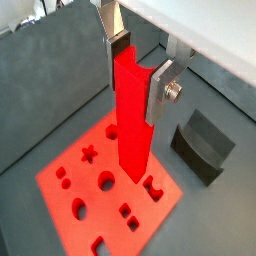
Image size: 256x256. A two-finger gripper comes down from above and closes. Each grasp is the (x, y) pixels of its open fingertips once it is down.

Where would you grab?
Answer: [[188, 170], [200, 150]]

